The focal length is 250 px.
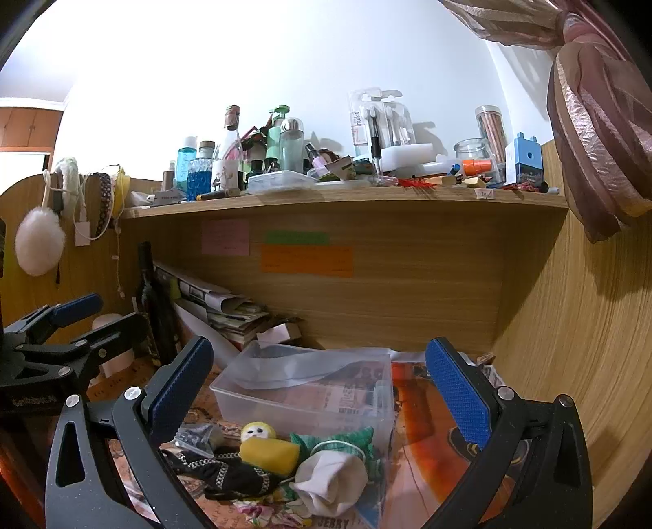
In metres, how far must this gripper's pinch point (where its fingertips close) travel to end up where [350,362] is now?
0.35

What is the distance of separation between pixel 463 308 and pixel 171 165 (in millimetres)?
659

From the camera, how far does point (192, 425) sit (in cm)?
26.0

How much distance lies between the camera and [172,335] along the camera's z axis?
1.352 ft

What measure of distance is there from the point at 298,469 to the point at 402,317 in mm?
352

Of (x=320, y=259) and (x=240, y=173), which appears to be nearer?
(x=240, y=173)

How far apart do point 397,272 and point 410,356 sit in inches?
7.13

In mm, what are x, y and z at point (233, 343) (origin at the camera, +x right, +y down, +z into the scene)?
(-179, 151, 480)

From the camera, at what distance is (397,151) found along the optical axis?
277mm

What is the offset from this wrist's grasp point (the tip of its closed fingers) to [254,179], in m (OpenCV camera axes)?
(-0.078, -0.143, 0.146)

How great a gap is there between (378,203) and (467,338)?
0.36 meters

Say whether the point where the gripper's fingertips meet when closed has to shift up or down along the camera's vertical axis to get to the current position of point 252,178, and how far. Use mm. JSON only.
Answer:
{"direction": "up", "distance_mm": 144}

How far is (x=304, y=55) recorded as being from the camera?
0.45m

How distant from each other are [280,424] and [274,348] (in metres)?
0.18

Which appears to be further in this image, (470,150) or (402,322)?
(402,322)

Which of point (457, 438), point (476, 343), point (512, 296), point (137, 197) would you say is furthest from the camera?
point (476, 343)

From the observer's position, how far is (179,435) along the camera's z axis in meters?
0.23

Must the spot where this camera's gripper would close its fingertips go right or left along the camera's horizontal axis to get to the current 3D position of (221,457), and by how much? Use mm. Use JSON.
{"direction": "left", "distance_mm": 125}

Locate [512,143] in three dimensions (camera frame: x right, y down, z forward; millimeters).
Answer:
(282, -187, 252)

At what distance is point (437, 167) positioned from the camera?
27.3 centimetres

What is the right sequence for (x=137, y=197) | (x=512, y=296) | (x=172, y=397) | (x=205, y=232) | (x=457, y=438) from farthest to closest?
(x=205, y=232), (x=137, y=197), (x=512, y=296), (x=457, y=438), (x=172, y=397)

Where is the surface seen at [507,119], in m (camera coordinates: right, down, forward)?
(0.405, -0.326, 0.357)

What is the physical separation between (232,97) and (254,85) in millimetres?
69

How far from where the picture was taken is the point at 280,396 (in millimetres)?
401

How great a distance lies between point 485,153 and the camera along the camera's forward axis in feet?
0.94

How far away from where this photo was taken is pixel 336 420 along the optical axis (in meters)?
0.27

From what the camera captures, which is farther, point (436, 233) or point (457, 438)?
point (436, 233)
